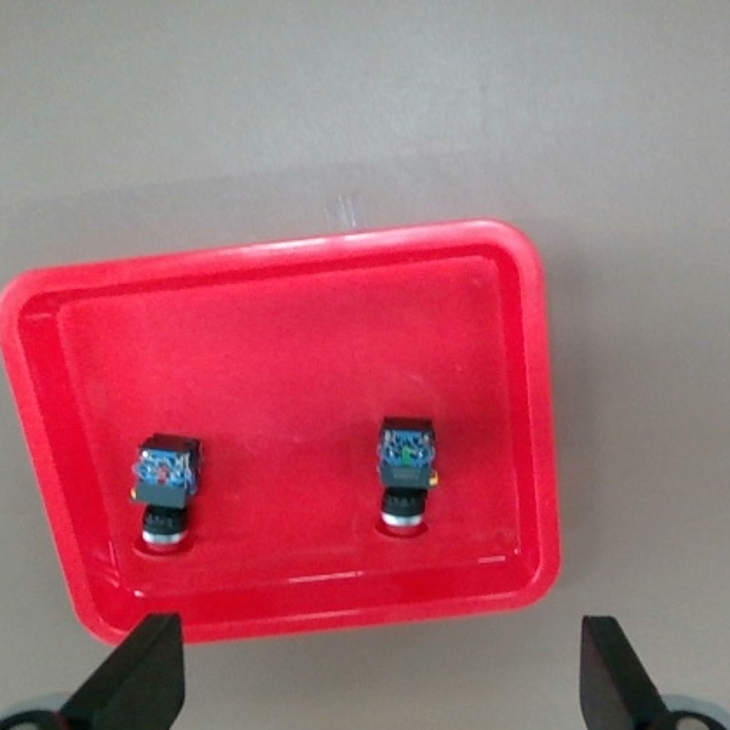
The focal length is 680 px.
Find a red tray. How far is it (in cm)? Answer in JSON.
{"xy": [272, 351], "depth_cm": 44.1}
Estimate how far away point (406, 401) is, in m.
0.45
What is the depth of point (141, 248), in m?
0.42
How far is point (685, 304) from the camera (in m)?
0.44
